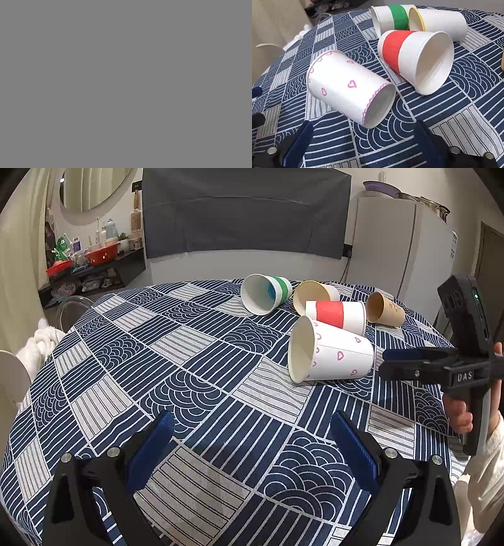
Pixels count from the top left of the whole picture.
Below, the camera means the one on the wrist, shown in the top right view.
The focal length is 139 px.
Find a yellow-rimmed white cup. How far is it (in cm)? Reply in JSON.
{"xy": [439, 22], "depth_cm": 16.4}
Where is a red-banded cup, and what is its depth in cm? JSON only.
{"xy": [416, 58], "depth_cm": 12.5}
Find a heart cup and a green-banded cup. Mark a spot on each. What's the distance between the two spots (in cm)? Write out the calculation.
Heart cup: pixel (348, 90), depth: about 13.1 cm
Green-banded cup: pixel (391, 18), depth: about 23.3 cm
Difference across the image: about 14.6 cm
Depth difference = 23.3 - 13.1 = 10.2 cm
Distance = sqrt(difference across the image^2 + depth difference^2) = sqrt(14.6^2 + 10.2^2) = 17.8 cm
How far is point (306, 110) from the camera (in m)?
0.217
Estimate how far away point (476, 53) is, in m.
0.164
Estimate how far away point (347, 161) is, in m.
0.136
